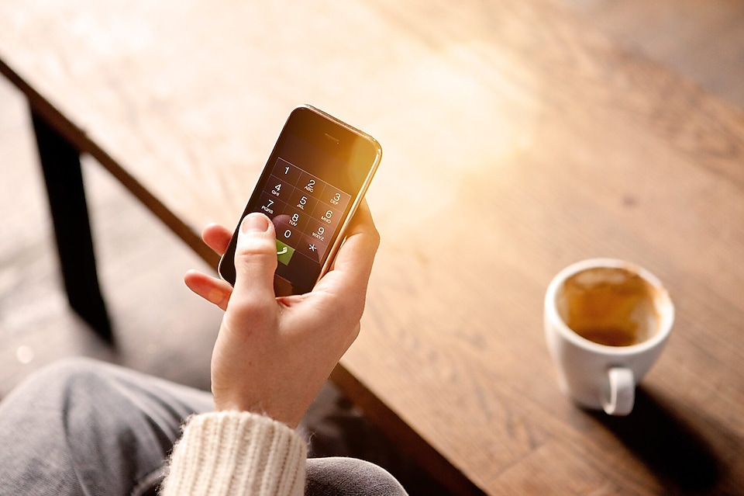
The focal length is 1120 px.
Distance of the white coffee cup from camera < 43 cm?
Nope.
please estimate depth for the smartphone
69.3 cm.
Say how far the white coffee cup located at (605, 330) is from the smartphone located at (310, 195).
20.3 cm.
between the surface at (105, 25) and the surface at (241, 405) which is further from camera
The surface at (105, 25).
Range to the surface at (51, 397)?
78.3 cm.
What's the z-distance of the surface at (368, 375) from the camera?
70.6 cm.
